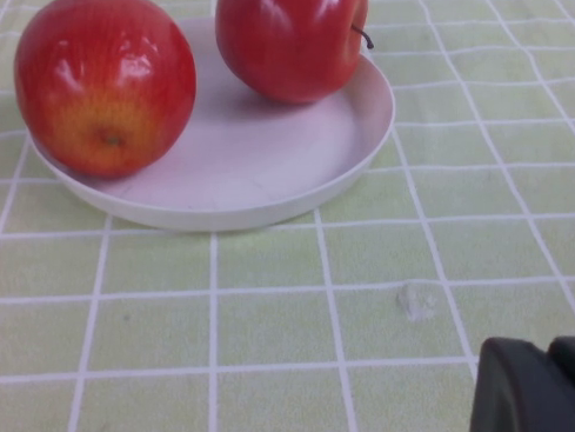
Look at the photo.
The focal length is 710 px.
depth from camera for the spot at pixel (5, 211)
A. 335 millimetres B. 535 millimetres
A
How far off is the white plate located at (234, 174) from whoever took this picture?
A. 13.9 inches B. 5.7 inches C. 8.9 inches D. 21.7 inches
A
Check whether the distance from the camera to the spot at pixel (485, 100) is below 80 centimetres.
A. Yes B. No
A
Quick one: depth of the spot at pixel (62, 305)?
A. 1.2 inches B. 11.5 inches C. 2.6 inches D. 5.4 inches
B
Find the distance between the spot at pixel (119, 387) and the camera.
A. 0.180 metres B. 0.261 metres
B
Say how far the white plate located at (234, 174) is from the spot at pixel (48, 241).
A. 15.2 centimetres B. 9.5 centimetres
B
